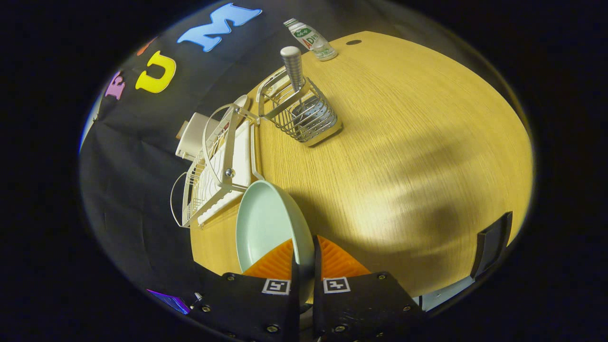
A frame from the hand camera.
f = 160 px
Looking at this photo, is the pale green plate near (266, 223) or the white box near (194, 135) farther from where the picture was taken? The white box
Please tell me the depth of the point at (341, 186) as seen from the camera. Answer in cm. About 18.4 cm
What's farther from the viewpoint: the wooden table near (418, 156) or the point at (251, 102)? The point at (251, 102)
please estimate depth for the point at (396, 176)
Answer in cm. About 14.7 cm
